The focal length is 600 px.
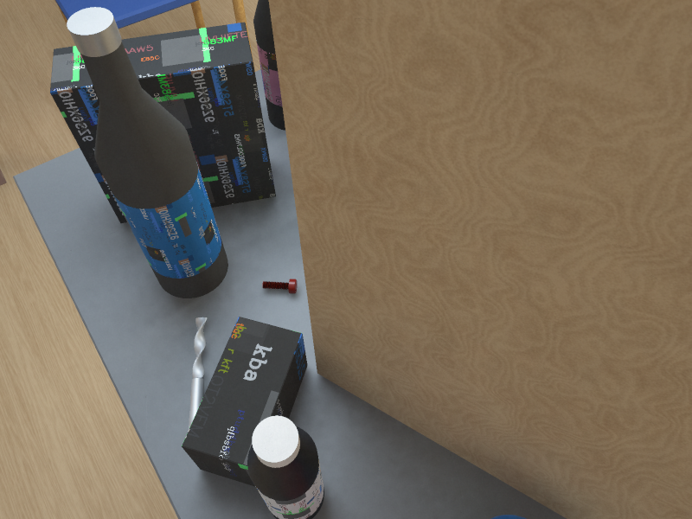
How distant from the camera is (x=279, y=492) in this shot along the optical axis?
40.9cm

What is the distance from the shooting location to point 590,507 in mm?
458

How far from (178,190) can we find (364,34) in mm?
304

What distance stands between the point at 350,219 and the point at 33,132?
1.83m

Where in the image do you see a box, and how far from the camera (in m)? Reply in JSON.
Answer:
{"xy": [245, 396], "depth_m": 0.491}

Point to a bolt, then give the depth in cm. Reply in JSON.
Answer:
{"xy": [282, 285], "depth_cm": 62.0}

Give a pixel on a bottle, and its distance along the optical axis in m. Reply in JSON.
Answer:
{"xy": [285, 469], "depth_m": 0.396}

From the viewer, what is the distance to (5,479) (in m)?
1.28

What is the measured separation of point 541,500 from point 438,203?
337 millimetres

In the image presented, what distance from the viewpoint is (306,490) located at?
16.80 inches

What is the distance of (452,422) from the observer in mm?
482

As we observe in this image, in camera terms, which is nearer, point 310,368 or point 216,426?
point 216,426

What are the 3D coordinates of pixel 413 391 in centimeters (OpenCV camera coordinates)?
(5.4, 10.5, 47.9)

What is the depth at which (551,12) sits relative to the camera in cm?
18.7

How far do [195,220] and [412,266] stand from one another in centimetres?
26.5

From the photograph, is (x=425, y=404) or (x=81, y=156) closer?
(x=425, y=404)

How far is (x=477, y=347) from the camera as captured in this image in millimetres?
370

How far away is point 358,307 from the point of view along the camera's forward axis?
420 mm

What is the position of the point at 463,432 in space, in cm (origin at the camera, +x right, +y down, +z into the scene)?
(9.5, 14.1, 48.7)
